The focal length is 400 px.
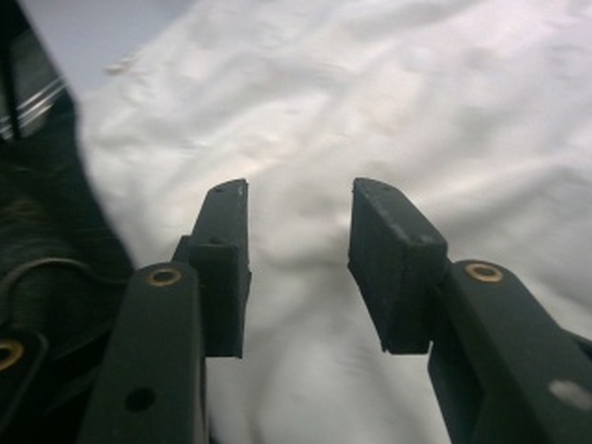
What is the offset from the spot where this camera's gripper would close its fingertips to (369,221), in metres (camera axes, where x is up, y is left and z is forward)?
(0.007, -0.015, -0.019)

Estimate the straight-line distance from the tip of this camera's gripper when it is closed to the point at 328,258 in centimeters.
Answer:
3.7

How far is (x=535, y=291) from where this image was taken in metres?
0.126

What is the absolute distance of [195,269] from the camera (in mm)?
76

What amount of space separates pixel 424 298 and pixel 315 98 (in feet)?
0.367

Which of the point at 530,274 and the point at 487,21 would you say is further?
the point at 487,21

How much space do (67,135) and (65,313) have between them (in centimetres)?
14.1

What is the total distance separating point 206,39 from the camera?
193 millimetres

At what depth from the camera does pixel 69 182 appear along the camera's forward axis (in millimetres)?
233

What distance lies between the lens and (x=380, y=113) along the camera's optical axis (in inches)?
6.23

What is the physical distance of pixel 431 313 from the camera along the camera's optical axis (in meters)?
0.076

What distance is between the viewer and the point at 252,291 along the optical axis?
150 mm

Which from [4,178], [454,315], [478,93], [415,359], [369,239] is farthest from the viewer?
[4,178]

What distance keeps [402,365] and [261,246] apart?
0.064 metres

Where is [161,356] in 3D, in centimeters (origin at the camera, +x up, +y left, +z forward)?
(-1.8, 1.8, 5.4)

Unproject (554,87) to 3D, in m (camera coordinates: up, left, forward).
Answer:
(0.048, -0.093, 0.150)

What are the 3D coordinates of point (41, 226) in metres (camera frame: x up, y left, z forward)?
(-0.002, 0.124, 0.188)

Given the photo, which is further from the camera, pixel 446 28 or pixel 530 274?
pixel 446 28

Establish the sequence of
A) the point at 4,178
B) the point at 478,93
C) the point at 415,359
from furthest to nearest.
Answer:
the point at 4,178, the point at 478,93, the point at 415,359

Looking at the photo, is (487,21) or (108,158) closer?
(487,21)

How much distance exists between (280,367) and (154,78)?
14.5 cm

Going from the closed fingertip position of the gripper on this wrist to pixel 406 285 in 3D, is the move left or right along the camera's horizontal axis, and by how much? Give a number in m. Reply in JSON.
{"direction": "right", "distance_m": 0.019}

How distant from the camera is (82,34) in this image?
0.224 metres

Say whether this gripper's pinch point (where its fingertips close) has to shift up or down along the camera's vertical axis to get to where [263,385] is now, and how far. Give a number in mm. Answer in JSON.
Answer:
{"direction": "down", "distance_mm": 49}

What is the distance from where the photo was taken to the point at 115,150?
7.32 inches

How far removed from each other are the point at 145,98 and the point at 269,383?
0.460 feet
